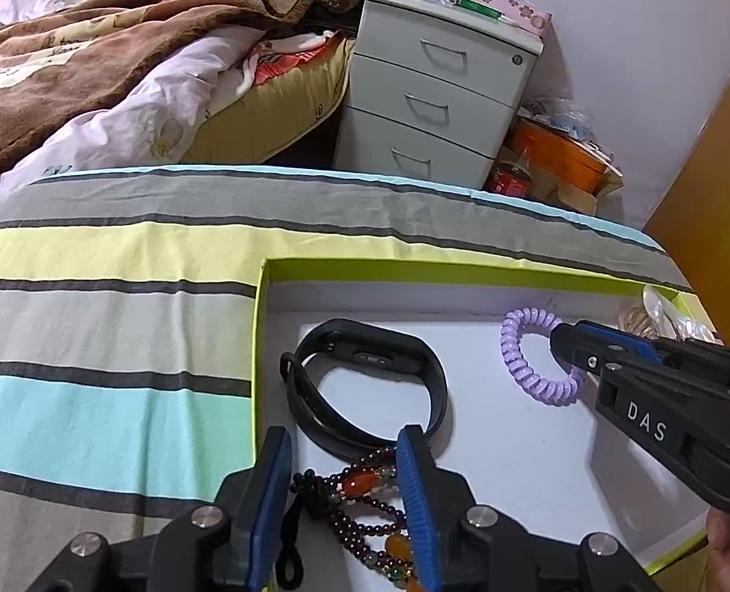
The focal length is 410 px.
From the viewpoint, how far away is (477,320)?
0.683ft

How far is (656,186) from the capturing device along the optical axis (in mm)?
1135

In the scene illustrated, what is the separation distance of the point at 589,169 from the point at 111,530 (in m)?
1.26

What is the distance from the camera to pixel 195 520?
0.07 meters

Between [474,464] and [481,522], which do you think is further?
[474,464]

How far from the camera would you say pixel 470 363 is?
0.19m

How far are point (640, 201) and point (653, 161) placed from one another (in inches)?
6.40

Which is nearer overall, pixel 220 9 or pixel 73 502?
pixel 73 502

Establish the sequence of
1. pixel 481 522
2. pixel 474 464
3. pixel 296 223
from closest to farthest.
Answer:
1. pixel 481 522
2. pixel 474 464
3. pixel 296 223

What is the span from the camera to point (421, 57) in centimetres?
79.6

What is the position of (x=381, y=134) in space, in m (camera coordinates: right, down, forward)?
(0.043, -0.397, 0.958)

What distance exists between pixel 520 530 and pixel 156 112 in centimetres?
53.5

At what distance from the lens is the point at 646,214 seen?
1214mm

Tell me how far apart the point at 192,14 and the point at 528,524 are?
2.835 feet

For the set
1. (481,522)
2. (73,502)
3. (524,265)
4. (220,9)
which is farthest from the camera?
(220,9)

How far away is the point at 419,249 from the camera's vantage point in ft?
0.79

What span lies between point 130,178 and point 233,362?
16.4 centimetres

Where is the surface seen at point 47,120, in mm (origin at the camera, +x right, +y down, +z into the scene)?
(-391, -234, 368)

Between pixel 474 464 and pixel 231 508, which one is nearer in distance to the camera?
pixel 231 508

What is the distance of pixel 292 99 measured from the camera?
758 mm

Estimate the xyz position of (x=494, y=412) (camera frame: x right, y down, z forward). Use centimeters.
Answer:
(5.9, 5.1, 17.4)

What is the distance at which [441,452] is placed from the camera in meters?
0.15

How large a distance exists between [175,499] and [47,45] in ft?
3.69
